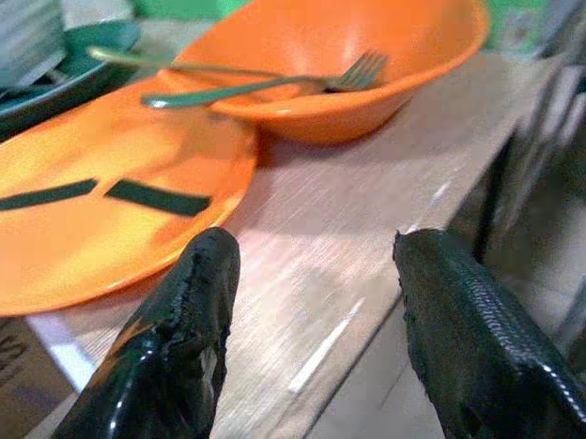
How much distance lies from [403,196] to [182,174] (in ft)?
0.437

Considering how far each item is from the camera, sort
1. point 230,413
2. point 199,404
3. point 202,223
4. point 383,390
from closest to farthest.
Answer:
point 199,404 → point 230,413 → point 202,223 → point 383,390

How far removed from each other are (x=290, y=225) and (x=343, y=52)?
0.158 m

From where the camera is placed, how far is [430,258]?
3.20 inches

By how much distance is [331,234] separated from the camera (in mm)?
188

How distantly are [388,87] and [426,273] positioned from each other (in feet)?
0.348

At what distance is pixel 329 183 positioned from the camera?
0.214 meters

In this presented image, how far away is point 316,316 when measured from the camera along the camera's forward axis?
15.9 cm

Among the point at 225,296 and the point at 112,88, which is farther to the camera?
the point at 112,88

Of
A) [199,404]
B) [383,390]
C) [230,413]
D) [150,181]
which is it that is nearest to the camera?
[199,404]

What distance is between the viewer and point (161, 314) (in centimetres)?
6.4

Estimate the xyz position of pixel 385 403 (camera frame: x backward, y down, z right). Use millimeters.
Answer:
(-720, 348, 175)

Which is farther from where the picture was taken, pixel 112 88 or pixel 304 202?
pixel 112 88

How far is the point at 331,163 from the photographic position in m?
0.224

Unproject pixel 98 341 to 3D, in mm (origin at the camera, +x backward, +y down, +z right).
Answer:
(-169, 55, -87)

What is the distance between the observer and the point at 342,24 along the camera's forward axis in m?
0.283

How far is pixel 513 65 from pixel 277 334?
24.5 cm

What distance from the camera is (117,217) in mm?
223

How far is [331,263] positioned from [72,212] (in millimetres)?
167

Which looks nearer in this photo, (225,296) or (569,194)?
(225,296)

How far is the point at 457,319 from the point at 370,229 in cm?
12.0

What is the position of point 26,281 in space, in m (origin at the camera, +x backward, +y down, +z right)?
(-0.195, 0.032, -0.137)

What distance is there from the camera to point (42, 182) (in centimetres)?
26.5
